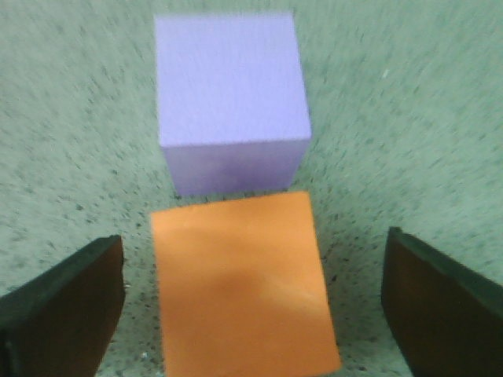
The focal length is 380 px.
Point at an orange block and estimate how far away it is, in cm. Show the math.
Pixel: (245, 312)
Opposite edges: (159, 303), (323, 281)
Size in pixels = sqrt((323 - 159)^2 + (303 - 281)^2) = 165 px
True size ≈ 5.6 cm
Depth = focal length * true size / size in pixels = 380 * 5.6 / 165 = 12.9 cm
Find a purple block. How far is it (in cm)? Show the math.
Pixel: (234, 127)
Opposite edges: (158, 106), (306, 100)
Size in pixels = sqrt((306 - 158)^2 + (106 - 100)^2) = 148 px
True size ≈ 6.0 cm
Depth = focal length * true size / size in pixels = 380 * 6.0 / 148 = 15.4 cm
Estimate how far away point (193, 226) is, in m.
0.140
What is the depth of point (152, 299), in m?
0.183
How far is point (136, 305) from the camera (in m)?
0.181
